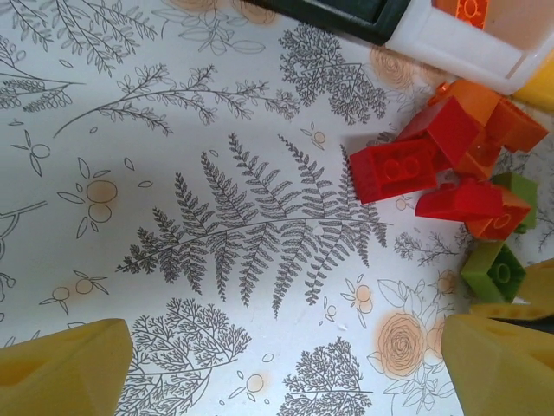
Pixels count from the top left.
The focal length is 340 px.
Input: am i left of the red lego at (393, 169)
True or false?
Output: True.
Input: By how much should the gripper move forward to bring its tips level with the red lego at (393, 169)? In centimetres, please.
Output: About 12.3 centimetres.
